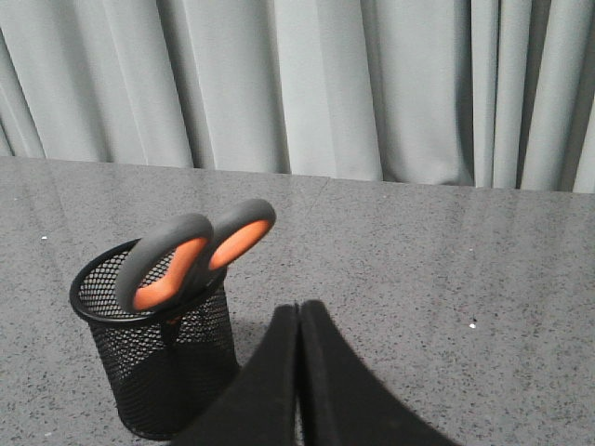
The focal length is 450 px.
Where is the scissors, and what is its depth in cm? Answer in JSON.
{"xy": [205, 246], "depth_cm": 19.7}
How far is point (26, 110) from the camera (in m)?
0.730
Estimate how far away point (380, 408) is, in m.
0.069
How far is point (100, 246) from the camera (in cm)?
49.1
